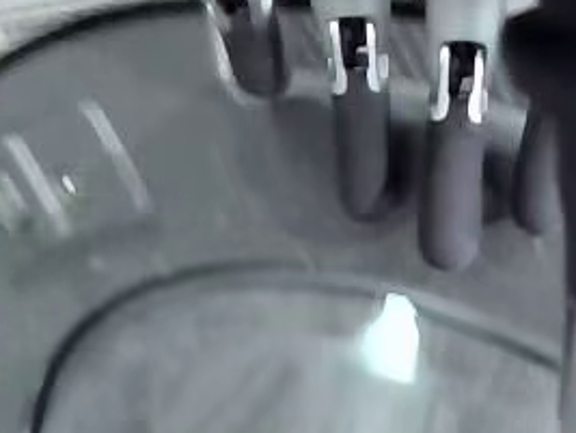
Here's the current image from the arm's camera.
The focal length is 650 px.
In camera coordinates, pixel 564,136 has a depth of 2.5 inches.
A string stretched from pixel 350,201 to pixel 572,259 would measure 4.4 inches.
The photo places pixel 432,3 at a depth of 5.2 inches.
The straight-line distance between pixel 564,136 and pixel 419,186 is 3.8 inches.
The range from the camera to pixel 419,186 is 6.3 inches.
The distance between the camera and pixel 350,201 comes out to 7.2 inches.
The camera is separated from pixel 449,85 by 5.4 inches.
